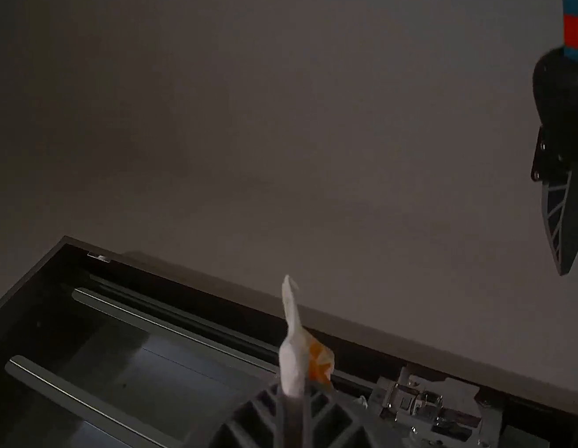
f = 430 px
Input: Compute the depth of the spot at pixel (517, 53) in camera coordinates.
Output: 47.1 cm
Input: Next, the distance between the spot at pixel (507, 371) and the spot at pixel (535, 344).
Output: 5.4 cm
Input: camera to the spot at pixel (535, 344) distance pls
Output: 45.7 cm
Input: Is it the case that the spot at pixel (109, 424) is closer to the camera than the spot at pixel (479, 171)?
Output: Yes
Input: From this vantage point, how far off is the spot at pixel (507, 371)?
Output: 43.5 cm
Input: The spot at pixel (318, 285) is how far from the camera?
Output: 54.7 cm
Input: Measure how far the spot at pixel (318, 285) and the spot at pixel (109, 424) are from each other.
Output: 29.1 cm
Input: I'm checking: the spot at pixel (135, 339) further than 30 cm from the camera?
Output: Yes
